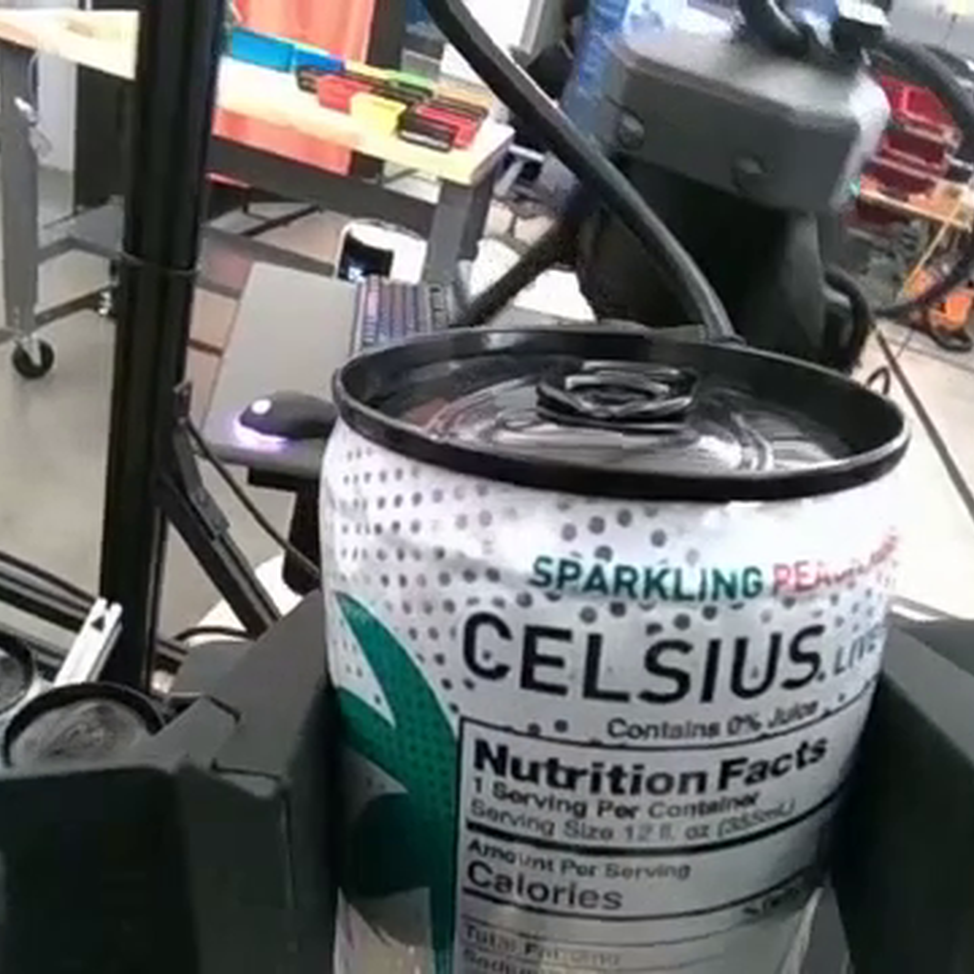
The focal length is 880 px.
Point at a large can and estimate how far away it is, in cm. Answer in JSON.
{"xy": [610, 499], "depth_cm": 6.8}
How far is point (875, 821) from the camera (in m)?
0.086
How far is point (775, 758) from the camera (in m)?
0.076
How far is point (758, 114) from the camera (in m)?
0.211
